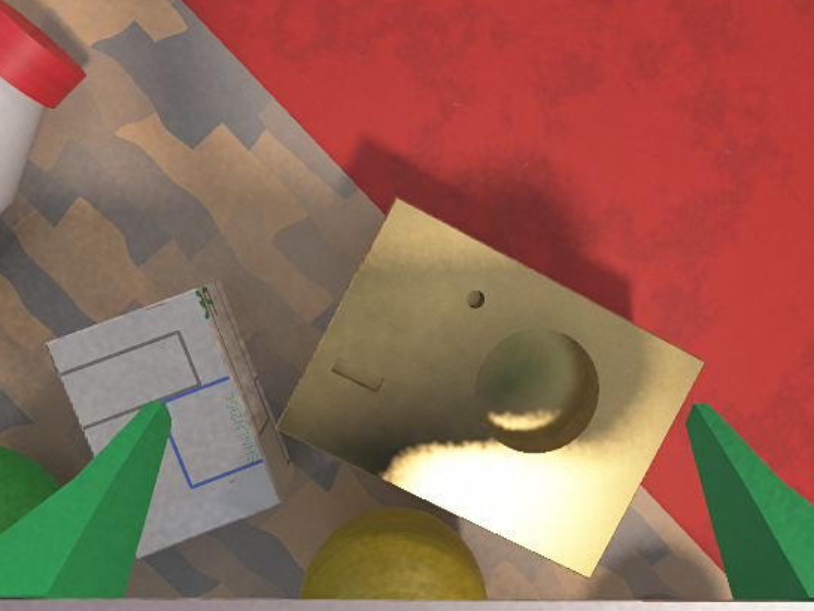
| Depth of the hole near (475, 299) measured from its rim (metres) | 0.007 |
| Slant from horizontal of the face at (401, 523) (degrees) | 82 |
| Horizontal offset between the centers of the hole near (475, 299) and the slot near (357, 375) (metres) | 0.037 |
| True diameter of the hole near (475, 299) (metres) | 0.005 |
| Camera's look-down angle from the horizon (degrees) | 83 |
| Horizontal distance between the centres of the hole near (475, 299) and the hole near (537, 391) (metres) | 0.030 |
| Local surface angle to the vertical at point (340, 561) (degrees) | 24 |
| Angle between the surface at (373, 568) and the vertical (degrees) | 40 |
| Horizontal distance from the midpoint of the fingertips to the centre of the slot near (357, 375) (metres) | 0.015 |
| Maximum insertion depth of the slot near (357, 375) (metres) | 0.003 |
